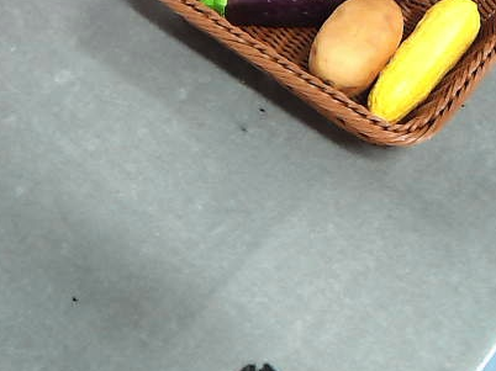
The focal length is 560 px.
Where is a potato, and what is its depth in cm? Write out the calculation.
Position in the image: (355, 41)
Edge pixels: (327, 19), (388, 60)
Span in pixels = sqrt((388 - 327)^2 + (60 - 19)^2) = 73 px
Physical span ≈ 5.8 cm
Depth = focal length * physical span / span in pixels = 560 * 5.8 / 73 = 44.5 cm
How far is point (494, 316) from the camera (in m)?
0.402
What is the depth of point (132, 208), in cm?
43.9
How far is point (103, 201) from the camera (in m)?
0.442
